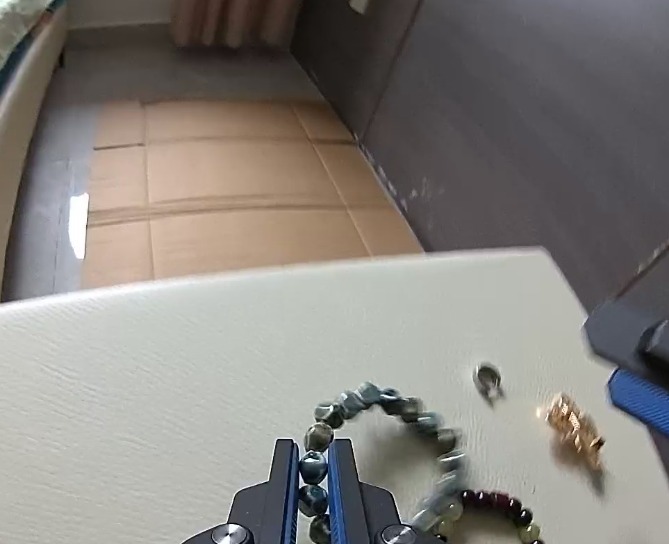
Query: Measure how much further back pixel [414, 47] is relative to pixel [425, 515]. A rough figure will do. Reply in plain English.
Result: Estimated 75 cm.
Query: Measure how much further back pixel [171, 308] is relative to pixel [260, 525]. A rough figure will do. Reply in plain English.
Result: Estimated 8 cm.
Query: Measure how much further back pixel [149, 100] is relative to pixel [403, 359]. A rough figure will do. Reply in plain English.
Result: Estimated 87 cm.
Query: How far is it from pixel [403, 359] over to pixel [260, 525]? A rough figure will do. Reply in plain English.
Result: 11 cm
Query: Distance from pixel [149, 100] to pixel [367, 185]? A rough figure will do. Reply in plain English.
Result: roughly 65 cm
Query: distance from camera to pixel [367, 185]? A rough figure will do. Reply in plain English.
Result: 102 cm from the camera.
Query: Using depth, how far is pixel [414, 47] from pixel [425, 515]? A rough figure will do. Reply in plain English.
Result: Approximately 97 cm.
